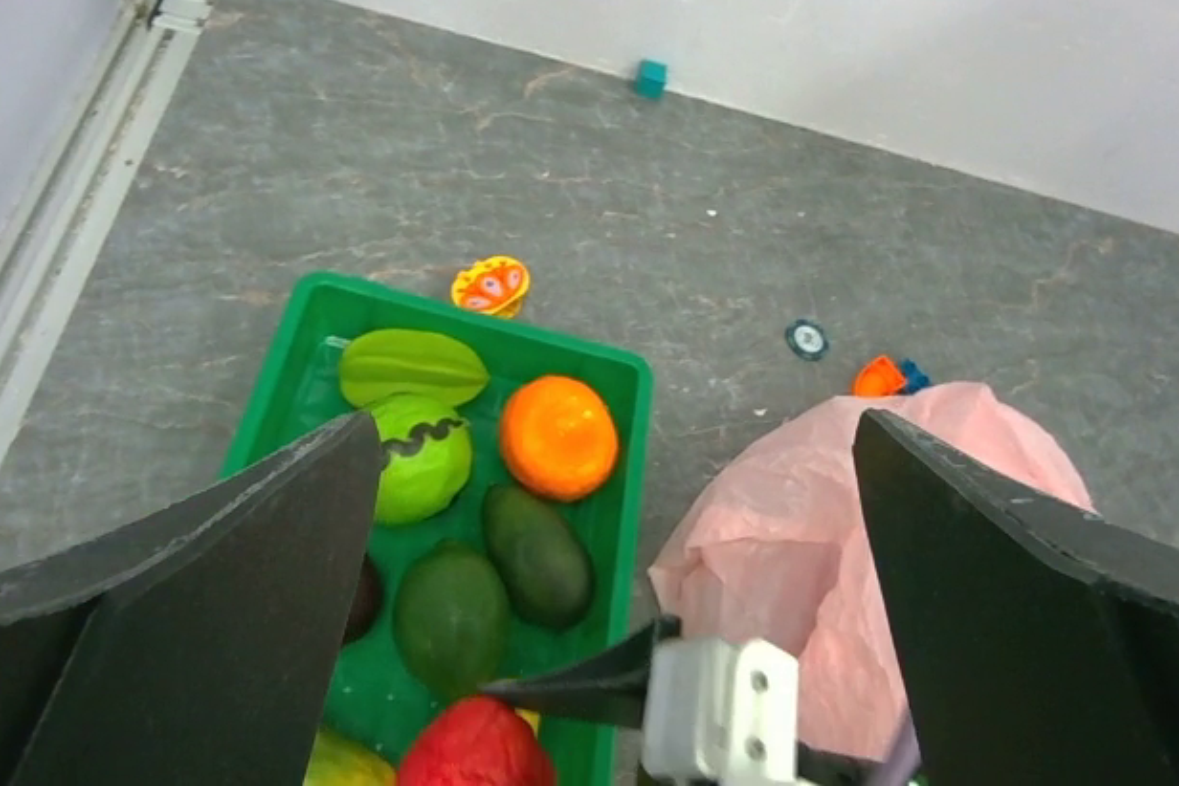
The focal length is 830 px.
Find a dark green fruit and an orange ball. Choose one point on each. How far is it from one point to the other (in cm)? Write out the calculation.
Dark green fruit: pixel (533, 545), depth: about 50.2 cm
Orange ball: pixel (561, 436), depth: about 54.1 cm
Offset across the image: about 6.3 cm
Depth offset = 54.1 - 50.2 = 3.9 cm
Distance = sqrt(offset across the image^2 + depth offset^2) = sqrt(6.3^2 + 3.9^2) = 7.4 cm
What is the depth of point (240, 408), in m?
0.543
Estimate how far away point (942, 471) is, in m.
0.111
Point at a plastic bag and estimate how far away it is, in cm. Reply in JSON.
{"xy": [764, 574], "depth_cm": 50.2}
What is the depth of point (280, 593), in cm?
10.5
